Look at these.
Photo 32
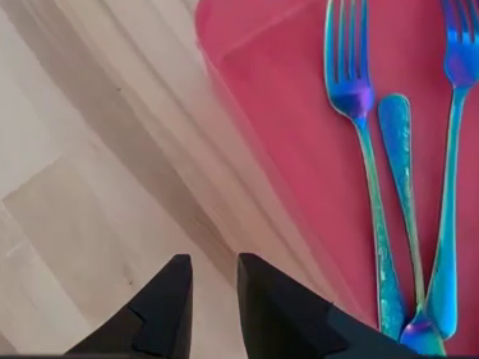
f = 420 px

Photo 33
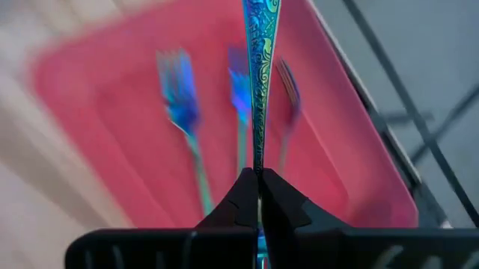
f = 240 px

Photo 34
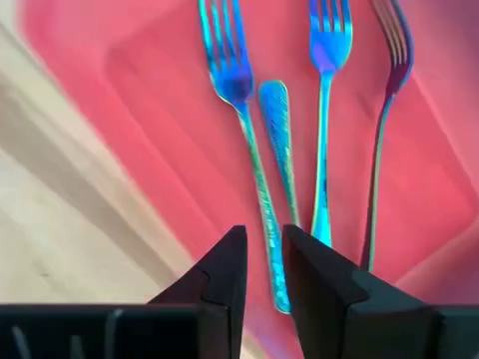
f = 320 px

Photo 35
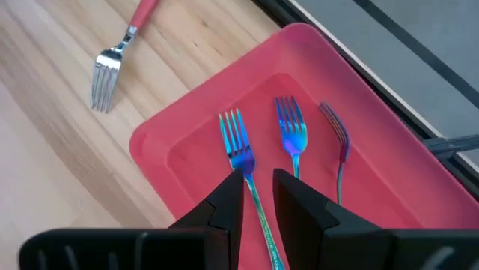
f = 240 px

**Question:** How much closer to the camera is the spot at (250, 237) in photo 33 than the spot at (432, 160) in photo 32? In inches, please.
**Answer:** 8.5 inches

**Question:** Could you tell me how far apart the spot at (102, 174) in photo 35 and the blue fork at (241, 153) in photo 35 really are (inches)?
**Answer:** Approximately 5.5 inches

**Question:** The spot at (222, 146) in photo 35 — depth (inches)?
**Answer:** Approximately 9.9 inches

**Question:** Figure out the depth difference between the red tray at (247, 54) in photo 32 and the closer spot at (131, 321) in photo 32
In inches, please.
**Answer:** Approximately 7.0 inches

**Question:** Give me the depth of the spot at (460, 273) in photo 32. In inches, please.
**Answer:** Approximately 9.7 inches

